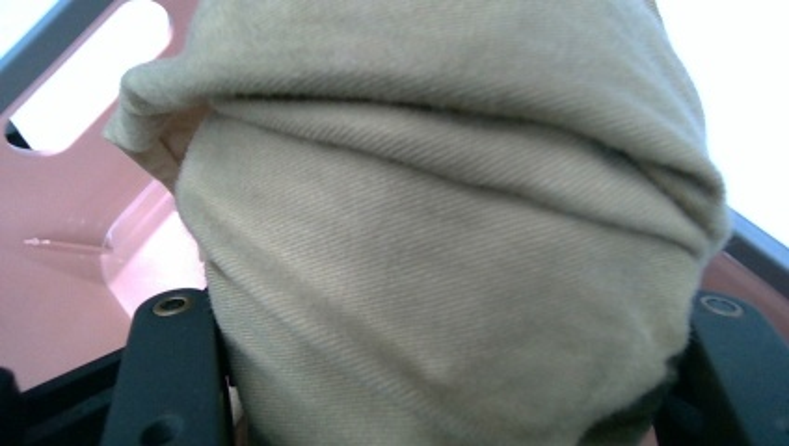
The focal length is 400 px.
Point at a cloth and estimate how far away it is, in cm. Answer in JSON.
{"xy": [447, 279], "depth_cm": 5.6}
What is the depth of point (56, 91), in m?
0.252
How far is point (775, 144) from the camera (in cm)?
17.8
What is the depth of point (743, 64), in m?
0.189
